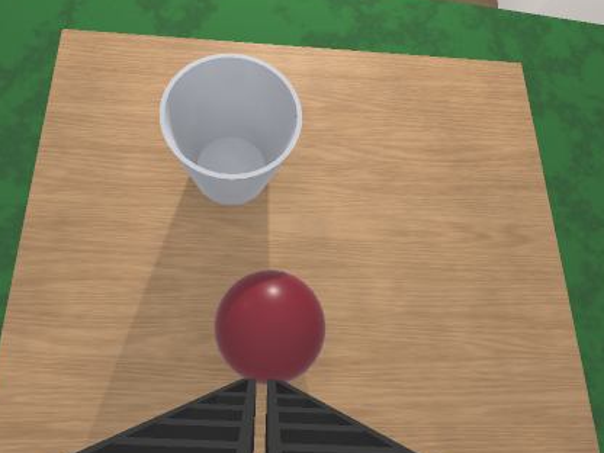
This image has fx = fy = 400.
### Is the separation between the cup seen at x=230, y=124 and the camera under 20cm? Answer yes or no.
no

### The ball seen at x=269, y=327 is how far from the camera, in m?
roughly 0.221m

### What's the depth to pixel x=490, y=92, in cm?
roughly 38.0cm

